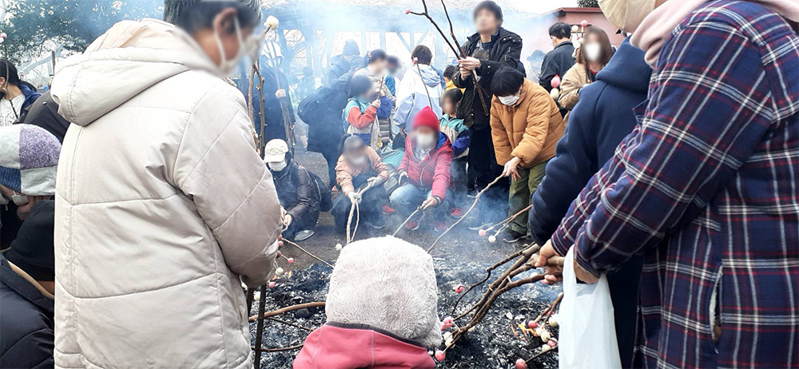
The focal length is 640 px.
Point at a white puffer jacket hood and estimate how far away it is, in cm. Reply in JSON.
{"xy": [127, 66], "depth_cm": 129.7}
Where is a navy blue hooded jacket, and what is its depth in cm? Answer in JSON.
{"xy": [590, 137], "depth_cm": 166.6}
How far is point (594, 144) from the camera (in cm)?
167.6
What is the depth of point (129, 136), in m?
1.392
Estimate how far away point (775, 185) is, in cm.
119.1
